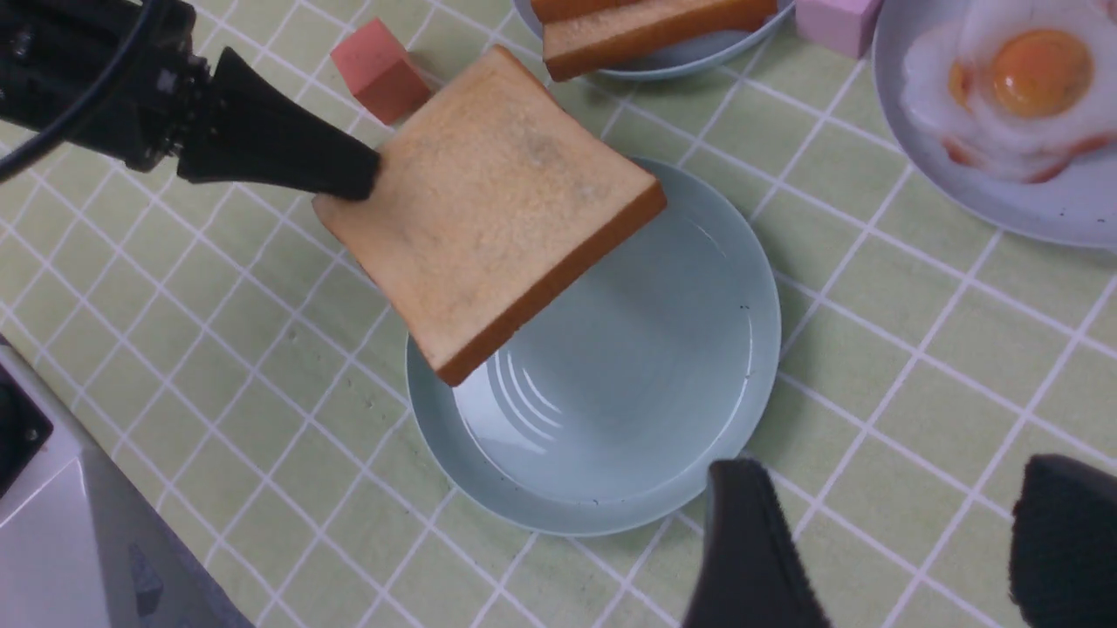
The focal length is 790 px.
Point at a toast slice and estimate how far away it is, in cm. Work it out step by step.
Position in the image: (506, 201)
Endpoints: (384, 293), (580, 125)
Apparent size = sqrt((580 - 384)^2 + (293 - 125)^2) = 258 px
Actual size: about 10.9 cm
Distance from the camera = focal length * actual size / apparent size = 790 * 10.9 / 258 = 33.4 cm
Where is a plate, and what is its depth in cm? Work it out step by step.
Position in the image: (583, 428)
Endpoints: (462, 489), (762, 250)
Apparent size = sqrt((762 - 462)^2 + (489 - 250)^2) = 384 px
Actual size: about 18.3 cm
Distance from the camera = focal length * actual size / apparent size = 790 * 18.3 / 384 = 37.6 cm
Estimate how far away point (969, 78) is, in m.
0.354
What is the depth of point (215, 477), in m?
0.443
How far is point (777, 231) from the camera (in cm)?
38.2
